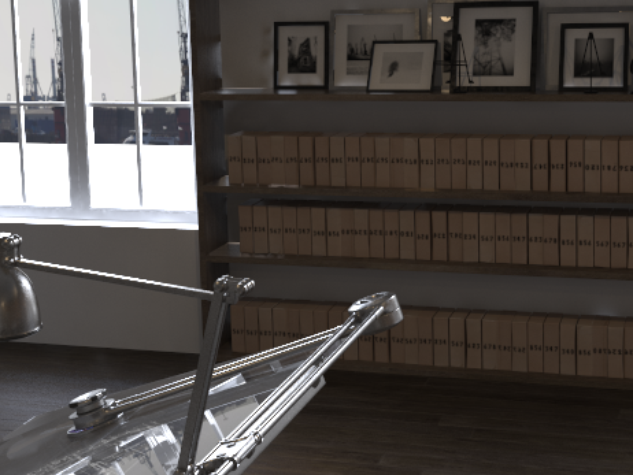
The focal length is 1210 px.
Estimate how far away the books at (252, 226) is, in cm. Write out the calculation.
Edge pixels: (252, 205), (254, 253)
Physical size ≈ 22.6 cm
Size in pixels = √((254 − 252)² + (253 − 205)²) = 48 px
Depth = focal length × physical size ÷ size in pixels = 1210 × 22.6 ÷ 48 = 569.7 cm
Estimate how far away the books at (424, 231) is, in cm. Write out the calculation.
Edge pixels: (423, 207), (423, 261)
Physical size ≈ 24.1 cm
Size in pixels = 261 − 207 = 54 px
Depth = focal length × physical size ÷ size in pixels = 1210 × 24.1 ÷ 54 = 540.0 cm
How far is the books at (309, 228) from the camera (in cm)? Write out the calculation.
Edge pixels: (308, 206), (309, 255)
Physical size ≈ 22.9 cm
Size in pixels = √((309 − 308)² + (255 − 206)²) = 49 px
Depth = focal length × physical size ÷ size in pixels = 1210 × 22.9 ÷ 49 = 565.5 cm
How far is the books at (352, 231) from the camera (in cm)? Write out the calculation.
Edge pixels: (351, 206), (352, 257)
Physical size ≈ 23.3 cm
Size in pixels = √((352 − 351)² + (257 − 206)²) = 51 px
Depth = focal length × physical size ÷ size in pixels = 1210 × 23.3 ÷ 51 = 552.8 cm
